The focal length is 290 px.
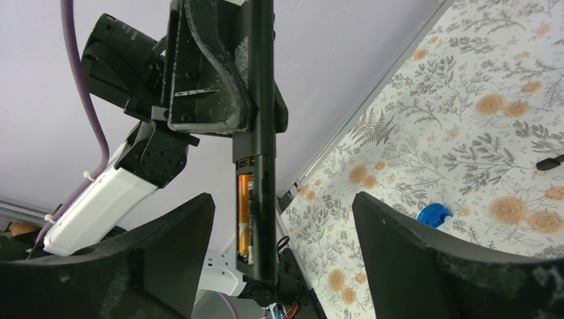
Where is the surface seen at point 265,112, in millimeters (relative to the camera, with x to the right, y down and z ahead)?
(-10, -25, 144)

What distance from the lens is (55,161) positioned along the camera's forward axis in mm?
639

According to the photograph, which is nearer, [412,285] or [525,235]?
[412,285]

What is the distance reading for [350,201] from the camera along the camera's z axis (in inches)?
23.79

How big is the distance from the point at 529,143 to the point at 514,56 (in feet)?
0.550

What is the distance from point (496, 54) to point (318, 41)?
0.358m

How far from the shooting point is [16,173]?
2.060ft

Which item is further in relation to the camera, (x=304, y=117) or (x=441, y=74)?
(x=304, y=117)

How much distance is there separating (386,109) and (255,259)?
580 mm

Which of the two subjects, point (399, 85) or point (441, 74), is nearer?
point (441, 74)

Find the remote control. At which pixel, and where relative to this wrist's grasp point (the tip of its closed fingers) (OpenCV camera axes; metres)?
(261, 143), offset (-0.010, -0.028, -0.008)

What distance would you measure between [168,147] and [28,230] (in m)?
0.610

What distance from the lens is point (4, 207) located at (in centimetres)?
64.1

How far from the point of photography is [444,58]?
575 mm

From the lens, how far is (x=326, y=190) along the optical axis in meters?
0.676

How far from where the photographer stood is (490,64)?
494mm

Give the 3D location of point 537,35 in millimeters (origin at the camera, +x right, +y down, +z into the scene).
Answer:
(404, -203, 455)

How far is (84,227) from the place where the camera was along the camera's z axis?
36.0 cm
